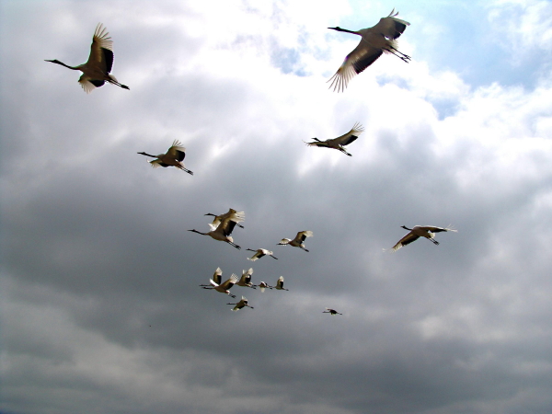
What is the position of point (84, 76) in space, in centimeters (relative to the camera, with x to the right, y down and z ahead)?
(-979, -664, 2569)

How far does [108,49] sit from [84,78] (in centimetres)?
264

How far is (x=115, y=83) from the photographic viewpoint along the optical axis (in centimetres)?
2548

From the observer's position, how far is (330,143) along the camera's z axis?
1151 inches

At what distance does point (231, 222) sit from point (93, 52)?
43.8ft

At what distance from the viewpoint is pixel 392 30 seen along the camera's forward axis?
2280cm

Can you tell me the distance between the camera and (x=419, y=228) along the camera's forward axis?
30109 millimetres

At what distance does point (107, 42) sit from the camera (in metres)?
24.0

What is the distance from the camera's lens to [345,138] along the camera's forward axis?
94.1 feet

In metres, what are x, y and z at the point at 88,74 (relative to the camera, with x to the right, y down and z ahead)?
(-9.43, -6.65, 25.34)

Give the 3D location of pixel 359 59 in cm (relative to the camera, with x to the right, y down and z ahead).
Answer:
(417, -740, 2523)

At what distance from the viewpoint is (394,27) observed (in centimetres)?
2256

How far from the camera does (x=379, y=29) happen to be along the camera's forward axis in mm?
22953

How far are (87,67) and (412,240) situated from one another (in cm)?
2166

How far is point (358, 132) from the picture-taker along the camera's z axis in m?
28.5
